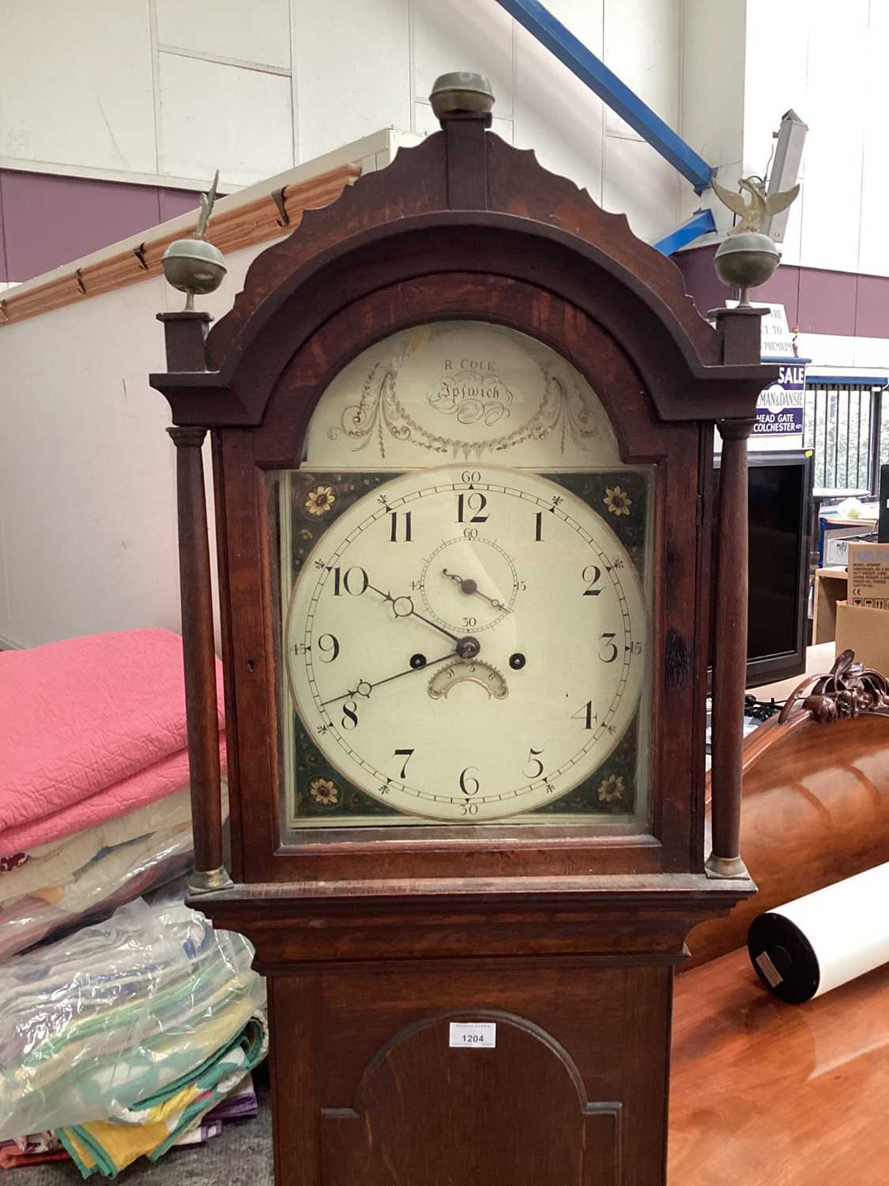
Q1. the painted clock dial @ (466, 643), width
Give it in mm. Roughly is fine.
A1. 316

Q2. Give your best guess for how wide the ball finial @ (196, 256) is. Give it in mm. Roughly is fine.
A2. 49

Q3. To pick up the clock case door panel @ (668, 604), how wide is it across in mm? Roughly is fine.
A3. 388

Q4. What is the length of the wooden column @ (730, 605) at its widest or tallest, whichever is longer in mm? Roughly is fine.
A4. 486

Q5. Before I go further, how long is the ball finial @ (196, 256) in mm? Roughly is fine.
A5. 117

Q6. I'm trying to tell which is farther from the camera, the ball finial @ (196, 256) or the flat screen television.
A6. flat screen television

